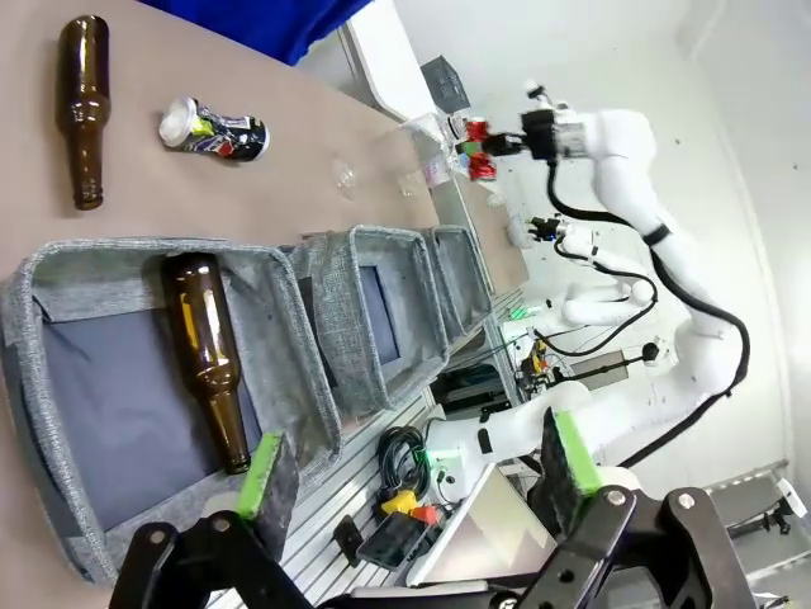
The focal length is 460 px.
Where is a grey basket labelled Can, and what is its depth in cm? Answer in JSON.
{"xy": [331, 260], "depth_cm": 50.5}
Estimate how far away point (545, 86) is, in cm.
316.6
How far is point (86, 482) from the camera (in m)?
0.263
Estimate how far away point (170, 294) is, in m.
0.363
